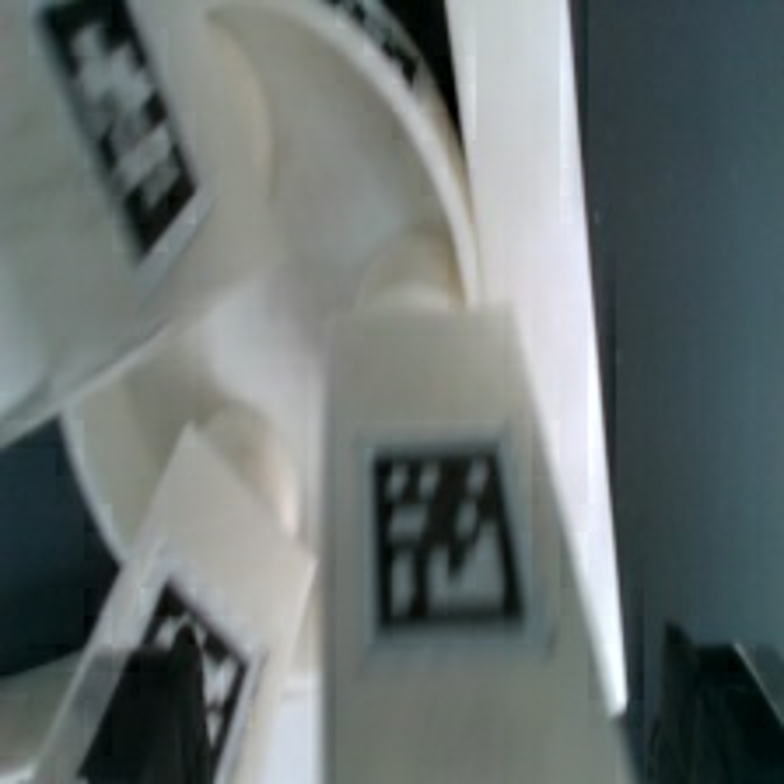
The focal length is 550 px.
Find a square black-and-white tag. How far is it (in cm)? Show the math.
Position in the image: (446, 558)
Edges: (372, 542), (516, 542)
Apparent size = 516 − 372 = 144 px
Actual size ≈ 2.0 cm
Distance from the camera = focal length × actual size ÷ apparent size = 550 × 2.0 ÷ 144 = 7.6 cm
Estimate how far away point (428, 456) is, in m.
0.085
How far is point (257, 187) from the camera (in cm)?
11.4
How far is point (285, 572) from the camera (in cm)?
13.3
